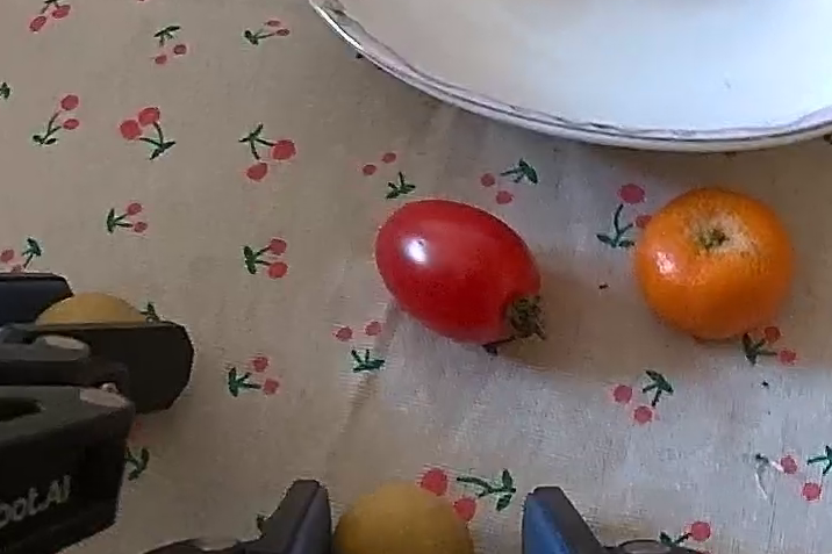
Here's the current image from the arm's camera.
Width-wise, the red tomato comes in at 36 millimeters.
The red tomato is at a depth of 176 millimeters.
Depth comparison of the white flowered plate and the orange: the farther is the white flowered plate.
